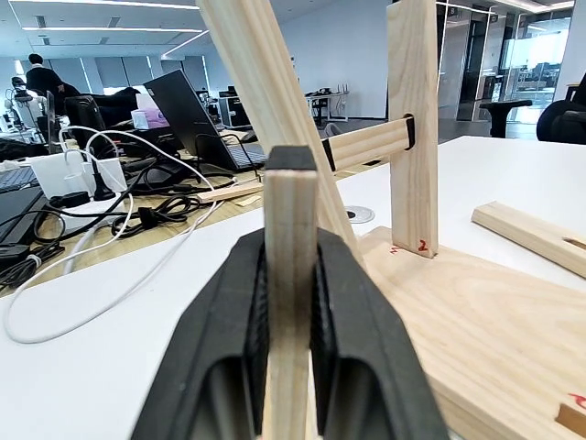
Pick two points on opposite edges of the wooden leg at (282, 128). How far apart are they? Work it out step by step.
Real span ~ 3.1 cm
Edge pixels: (259, 139), (308, 116)
Apparent span = sqrt((308 - 259)**2 + (139 - 116)**2) = 54 px
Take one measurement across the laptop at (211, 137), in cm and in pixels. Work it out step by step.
Real span ~ 32.7 cm
Edge pixels: (152, 80), (245, 169)
Apparent span = sqrt((245 - 152)**2 + (169 - 80)**2) = 129 px
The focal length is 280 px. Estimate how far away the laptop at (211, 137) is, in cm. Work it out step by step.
Depth = focal length * real span / apparent span = 280 * 32.7 / 129 = 71.0 cm
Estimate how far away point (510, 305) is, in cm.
19.0
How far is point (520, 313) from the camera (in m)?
0.183
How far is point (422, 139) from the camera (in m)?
0.222
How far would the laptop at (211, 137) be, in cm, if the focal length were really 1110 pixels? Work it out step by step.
Depth = focal length * real span / apparent span = 1110 * 32.7 / 129 = 281.4 cm
